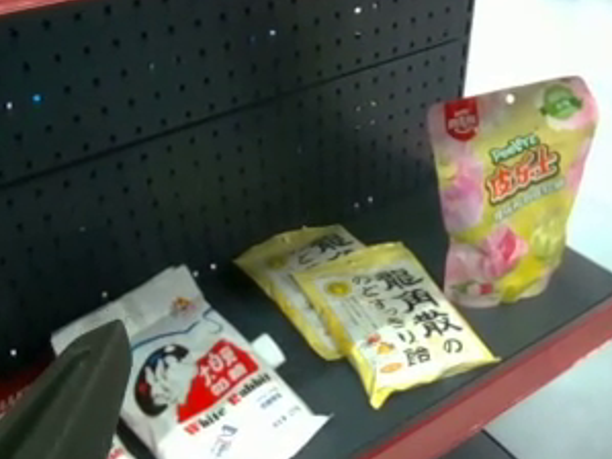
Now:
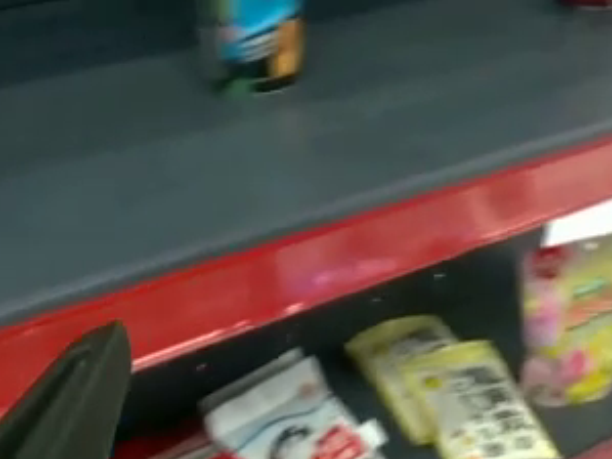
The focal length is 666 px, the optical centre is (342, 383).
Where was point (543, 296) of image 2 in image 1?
[458, 161]
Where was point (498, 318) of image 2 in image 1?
[412, 224]
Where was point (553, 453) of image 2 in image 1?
[488, 356]
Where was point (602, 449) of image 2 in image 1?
[545, 347]
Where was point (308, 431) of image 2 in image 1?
[185, 350]
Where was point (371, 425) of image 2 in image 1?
[264, 341]
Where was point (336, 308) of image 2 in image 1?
[222, 220]
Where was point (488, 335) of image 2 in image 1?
[401, 238]
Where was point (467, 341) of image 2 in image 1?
[378, 244]
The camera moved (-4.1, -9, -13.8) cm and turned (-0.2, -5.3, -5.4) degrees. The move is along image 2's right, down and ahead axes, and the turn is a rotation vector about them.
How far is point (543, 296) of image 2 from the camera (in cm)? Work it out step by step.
In image 1: (458, 161)
Lens distortion: small
Without the rotation = (458, 161) rotated by (0.2, 5.3, 5.4) degrees = (544, 169)
Shift in y = 169 - 296 = -127 px
Pixels from centre = 169 - 383 = -214 px
Depth = (focal length * move down - pixels from centre * move ahead) / shift = (666 * (-9) - (-214) * (-13.8)) / (-127) = (-5994 - 2953.2) / (-127) = -8947.2 / (-127) = 70.5 cm
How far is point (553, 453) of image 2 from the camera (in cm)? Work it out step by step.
In image 1: (488, 356)
Lens distortion: small
Without the rotation = (488, 356) rotated by (0.2, 5.3, 5.4) degrees = (556, 370)
Shift in y = 370 - 453 = -83 px
Pixels from centre = 370 - 383 = -13 px
Depth = (focal length * move down - pixels from centre * move ahead) / shift = (666 * (-9) - (-13) * (-13.8)) / (-83) = (-5994 - 179.4) / (-83) = -6173.4 / (-83) = 74.4 cm
